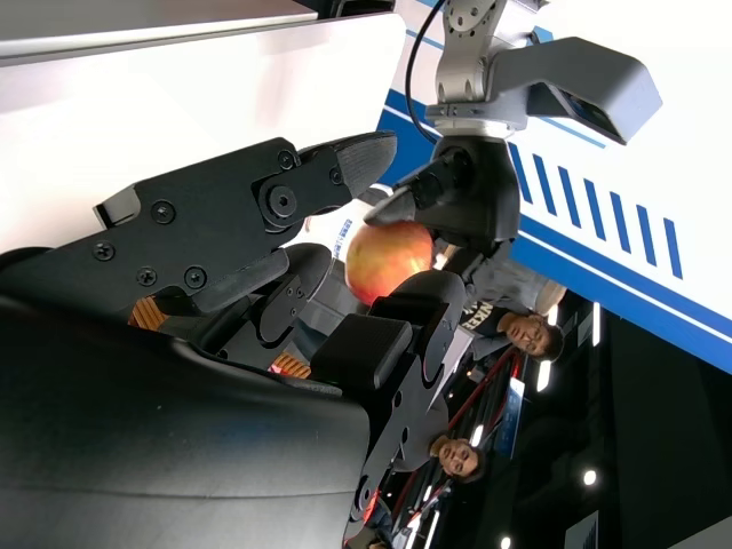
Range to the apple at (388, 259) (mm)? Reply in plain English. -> The depth is 308 millimetres.
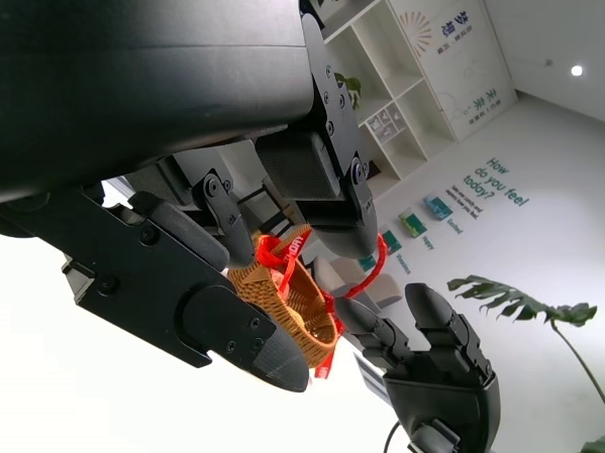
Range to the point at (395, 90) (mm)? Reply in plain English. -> The depth is 3691 millimetres.
